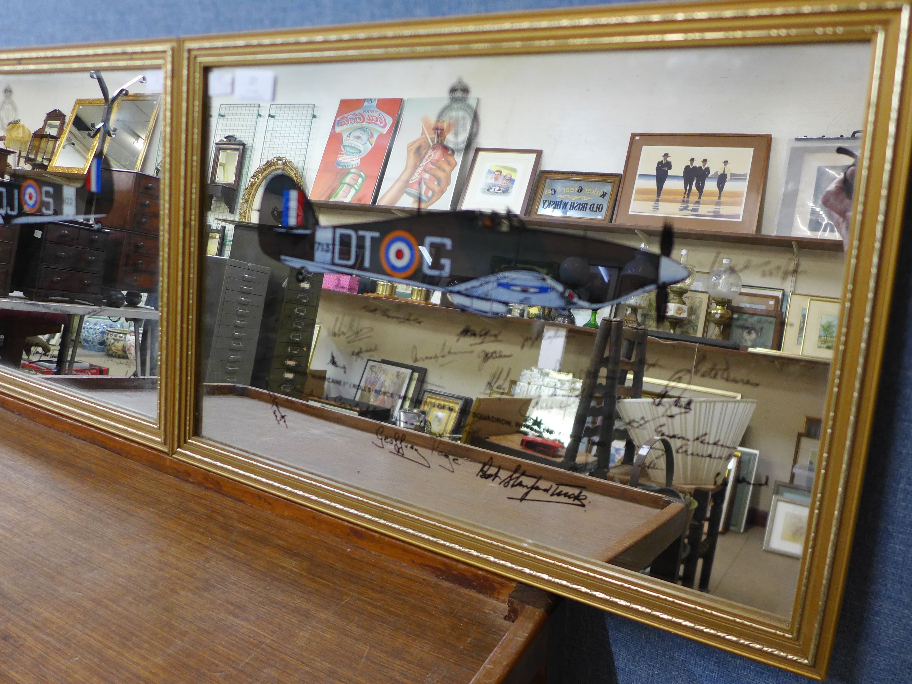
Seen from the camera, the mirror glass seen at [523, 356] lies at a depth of 73.3cm.
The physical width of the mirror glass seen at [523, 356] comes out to 54.0cm.
